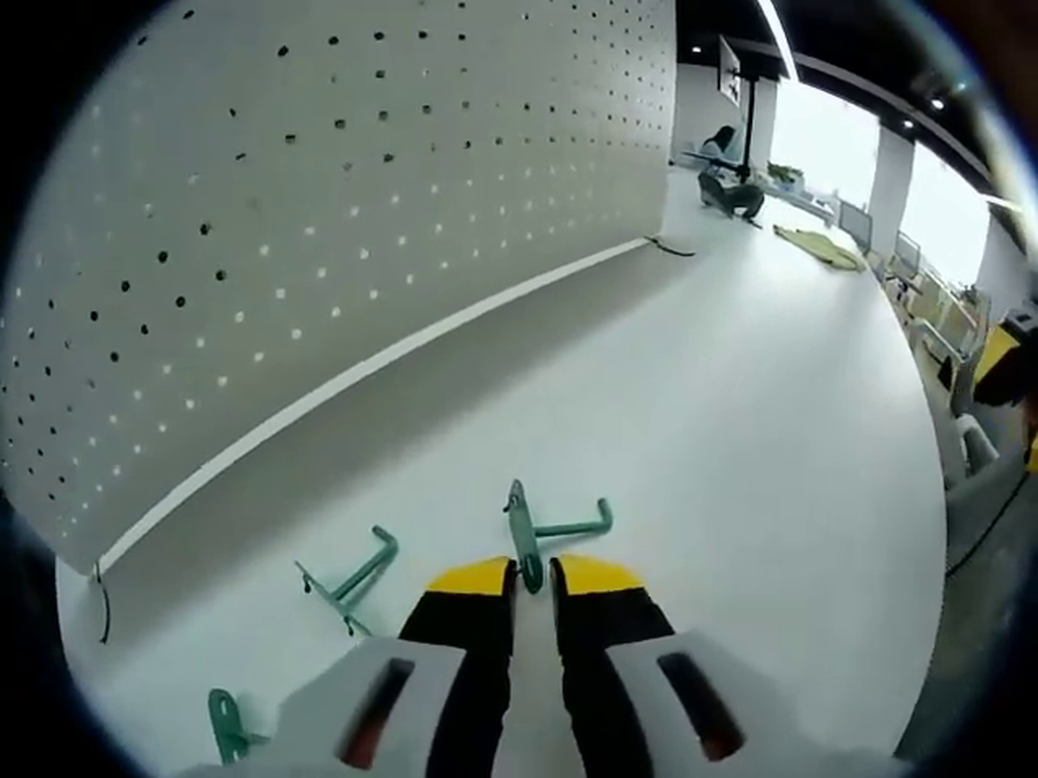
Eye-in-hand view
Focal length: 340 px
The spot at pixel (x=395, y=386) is 0.0 cm above the tabletop.
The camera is 13.5 cm above the tabletop.
